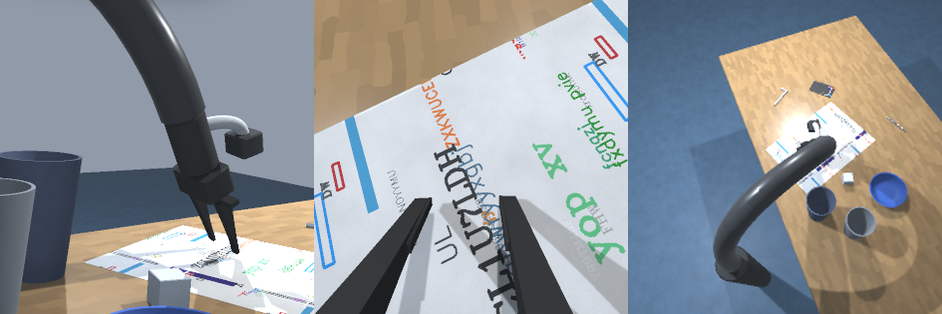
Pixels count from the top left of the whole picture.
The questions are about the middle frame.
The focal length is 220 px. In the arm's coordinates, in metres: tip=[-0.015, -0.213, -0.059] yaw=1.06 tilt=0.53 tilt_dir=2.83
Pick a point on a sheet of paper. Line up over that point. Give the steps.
Sheet of paper: pixel (575, 154)
Going straight down, the gripper lands at: (468, 199)
Error right in the image ~ 0.056 m
Error up in the image ~ 0.022 m
Image right, in the arm's axes = (cos(yaw), sin(yaw)) = (cos(1.06), sin(1.06)) = (0.489, 0.872)
Image up, in the arm's axes = (-sin(yaw), cos(yaw)) = (-0.872, 0.489)
Move = error right * image right + error up * image up = 0.056 * (0.489, 0.872) + 0.022 * (-0.872, 0.489) = (0.008, 0.060) m
New position = tip + move = (-0.015, -0.213) + (0.008, 0.060) = (-0.007, -0.153) m
Distance to move = sqrt(0.008**2 + 0.060**2) = 0.061 m
Already lined up (within 0.02 m)? 0.061 >= 0.02, so no
